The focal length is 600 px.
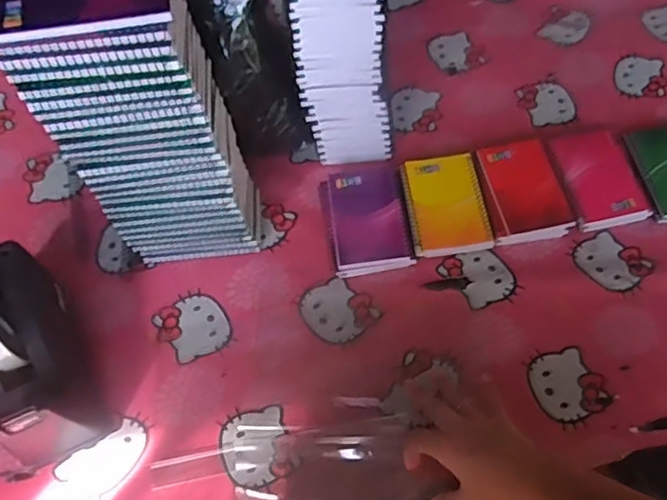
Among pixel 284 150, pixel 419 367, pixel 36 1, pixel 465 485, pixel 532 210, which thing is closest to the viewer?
pixel 465 485

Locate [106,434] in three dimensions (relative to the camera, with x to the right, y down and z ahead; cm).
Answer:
(-22.3, 18.9, 62.0)

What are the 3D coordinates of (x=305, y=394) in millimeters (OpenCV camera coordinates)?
(-26, 153, 620)

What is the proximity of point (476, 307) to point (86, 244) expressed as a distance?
0.46 metres

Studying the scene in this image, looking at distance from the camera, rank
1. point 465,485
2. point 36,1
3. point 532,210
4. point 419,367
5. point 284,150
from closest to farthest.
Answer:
point 465,485 → point 36,1 → point 419,367 → point 532,210 → point 284,150

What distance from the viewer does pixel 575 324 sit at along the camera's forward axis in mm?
618

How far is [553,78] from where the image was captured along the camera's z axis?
830 mm

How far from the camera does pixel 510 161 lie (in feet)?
2.39

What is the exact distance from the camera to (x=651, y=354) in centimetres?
58.9

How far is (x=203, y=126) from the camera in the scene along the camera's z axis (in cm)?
57.6

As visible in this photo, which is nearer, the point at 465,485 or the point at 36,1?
the point at 465,485

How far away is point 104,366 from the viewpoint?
65.1cm

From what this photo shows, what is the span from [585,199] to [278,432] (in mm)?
440

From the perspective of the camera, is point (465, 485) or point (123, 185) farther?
point (123, 185)

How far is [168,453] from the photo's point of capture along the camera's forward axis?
0.60 meters

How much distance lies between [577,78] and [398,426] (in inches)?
21.55

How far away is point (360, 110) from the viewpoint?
723 millimetres

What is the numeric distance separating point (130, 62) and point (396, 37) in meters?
0.49

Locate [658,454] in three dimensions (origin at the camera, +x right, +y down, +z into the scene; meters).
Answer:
(0.325, 0.204, 0.533)

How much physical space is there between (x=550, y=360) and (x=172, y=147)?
1.407ft

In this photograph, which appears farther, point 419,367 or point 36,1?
point 419,367

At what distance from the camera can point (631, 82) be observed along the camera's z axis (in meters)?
0.82

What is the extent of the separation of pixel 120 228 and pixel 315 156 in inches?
9.67
